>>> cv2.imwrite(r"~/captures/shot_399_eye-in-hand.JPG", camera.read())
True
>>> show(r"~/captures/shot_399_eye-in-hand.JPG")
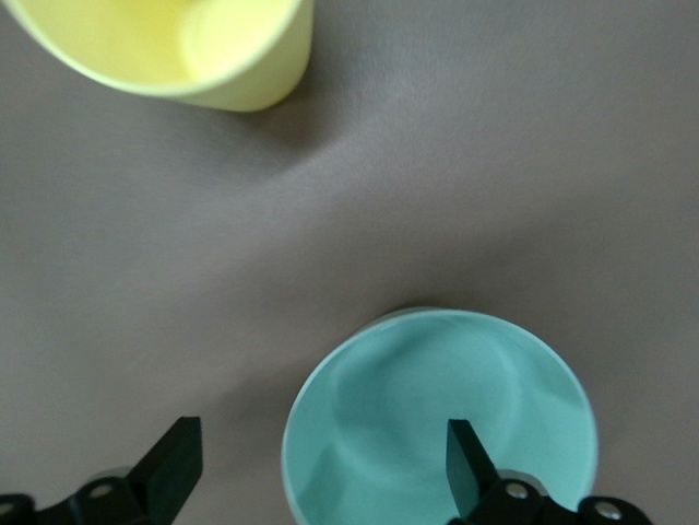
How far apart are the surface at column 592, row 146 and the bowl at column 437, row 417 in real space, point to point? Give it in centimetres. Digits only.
14
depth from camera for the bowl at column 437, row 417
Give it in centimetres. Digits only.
20
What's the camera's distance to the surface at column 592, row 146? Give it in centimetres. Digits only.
18
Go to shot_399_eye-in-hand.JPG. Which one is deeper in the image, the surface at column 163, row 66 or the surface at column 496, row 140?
surface at column 496, row 140
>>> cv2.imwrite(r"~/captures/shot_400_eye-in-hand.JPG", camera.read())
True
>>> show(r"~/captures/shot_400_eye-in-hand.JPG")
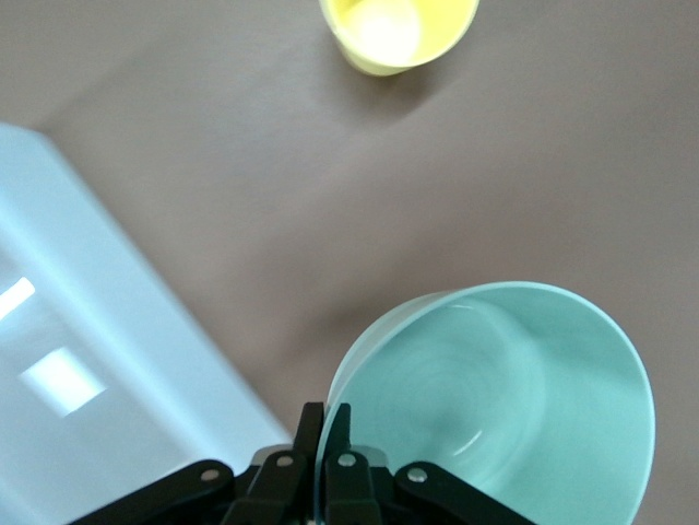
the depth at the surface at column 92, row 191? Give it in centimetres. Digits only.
29
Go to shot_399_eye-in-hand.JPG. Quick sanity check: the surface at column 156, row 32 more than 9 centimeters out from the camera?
Yes.
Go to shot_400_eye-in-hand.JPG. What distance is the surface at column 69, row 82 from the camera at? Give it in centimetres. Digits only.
27
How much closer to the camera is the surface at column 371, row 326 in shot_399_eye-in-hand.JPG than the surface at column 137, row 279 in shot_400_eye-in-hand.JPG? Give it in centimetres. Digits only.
10
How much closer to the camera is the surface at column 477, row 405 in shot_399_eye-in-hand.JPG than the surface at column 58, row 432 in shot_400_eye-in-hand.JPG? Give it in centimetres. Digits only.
14
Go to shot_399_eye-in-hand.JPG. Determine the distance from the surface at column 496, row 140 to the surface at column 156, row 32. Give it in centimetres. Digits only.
14
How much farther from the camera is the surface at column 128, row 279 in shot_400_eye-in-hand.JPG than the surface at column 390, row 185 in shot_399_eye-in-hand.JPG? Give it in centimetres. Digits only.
9
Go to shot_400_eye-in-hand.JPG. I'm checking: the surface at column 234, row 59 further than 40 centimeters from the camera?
No.
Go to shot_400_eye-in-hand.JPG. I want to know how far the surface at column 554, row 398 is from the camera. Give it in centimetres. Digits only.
18
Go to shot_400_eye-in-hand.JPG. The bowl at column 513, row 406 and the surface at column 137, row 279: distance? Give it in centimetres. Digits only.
24
